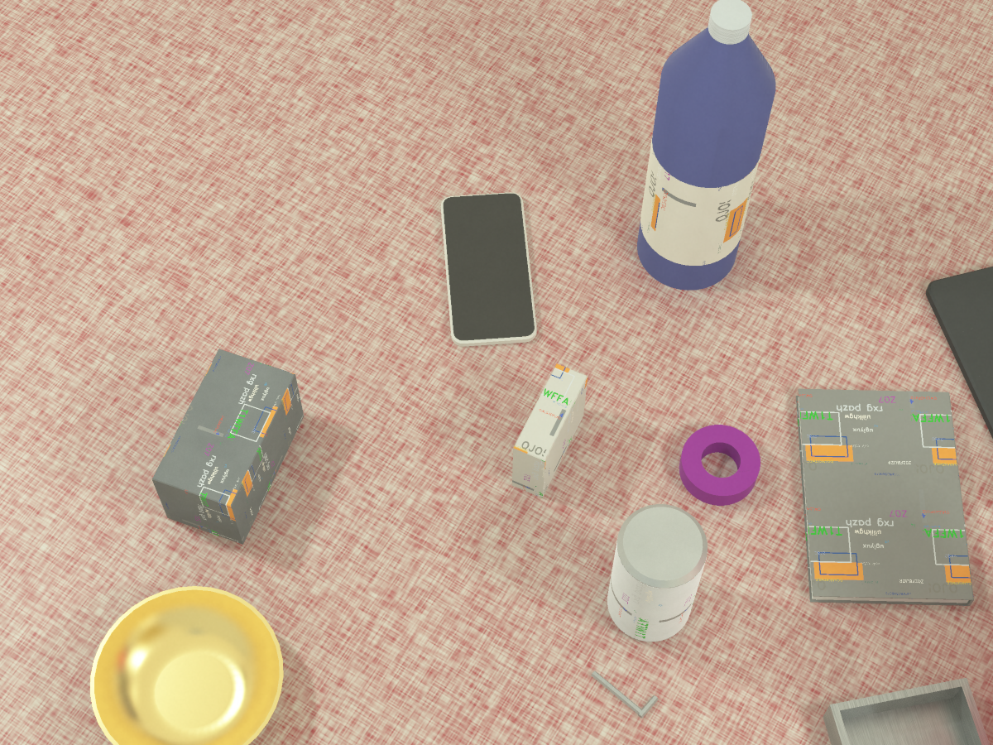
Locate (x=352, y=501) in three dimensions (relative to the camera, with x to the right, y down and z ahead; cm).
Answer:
(-11.7, 10.5, 138.9)

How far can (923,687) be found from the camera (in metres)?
1.285

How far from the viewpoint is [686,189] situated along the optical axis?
135.9cm

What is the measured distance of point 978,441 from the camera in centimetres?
141.8

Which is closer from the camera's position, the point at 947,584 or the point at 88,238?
the point at 947,584

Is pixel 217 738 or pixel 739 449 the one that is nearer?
pixel 217 738

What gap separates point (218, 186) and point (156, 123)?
9.3cm

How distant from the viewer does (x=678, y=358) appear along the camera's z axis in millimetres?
1455

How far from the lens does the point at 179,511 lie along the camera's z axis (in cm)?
135.5

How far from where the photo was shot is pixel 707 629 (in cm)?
133.8

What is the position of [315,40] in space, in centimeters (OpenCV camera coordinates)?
(-17.1, -31.5, 161.8)

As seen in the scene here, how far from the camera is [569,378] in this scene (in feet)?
4.477

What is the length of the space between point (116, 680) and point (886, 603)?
0.601m

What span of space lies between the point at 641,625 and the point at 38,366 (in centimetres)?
55.6

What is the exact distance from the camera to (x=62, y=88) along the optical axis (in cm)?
158.9

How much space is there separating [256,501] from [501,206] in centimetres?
35.3

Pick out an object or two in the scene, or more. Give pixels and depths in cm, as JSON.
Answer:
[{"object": "box", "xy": [549, 430], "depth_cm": 134.2}, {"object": "book", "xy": [882, 498], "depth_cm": 137.8}]

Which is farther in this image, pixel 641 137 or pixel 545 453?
pixel 641 137
